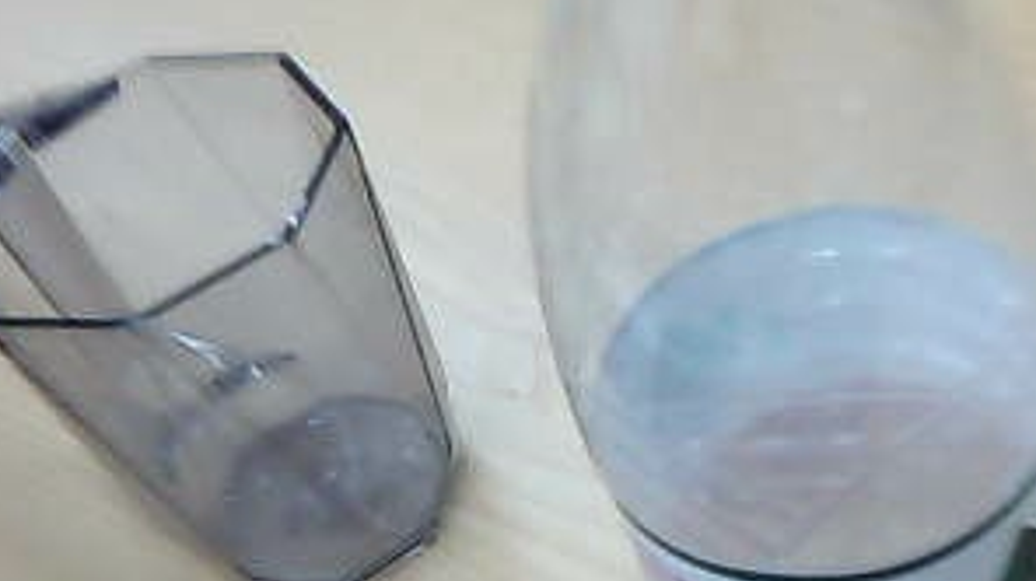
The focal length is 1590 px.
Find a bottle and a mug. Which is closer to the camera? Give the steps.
Bottle: pixel (803, 358), depth ≈ 17.0 cm
Mug: pixel (211, 320), depth ≈ 29.1 cm
Compare the depths: 17.0 < 29.1
Closer to the camera: bottle
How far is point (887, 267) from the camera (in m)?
0.168
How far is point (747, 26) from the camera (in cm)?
15.7
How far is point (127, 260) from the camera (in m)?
0.347
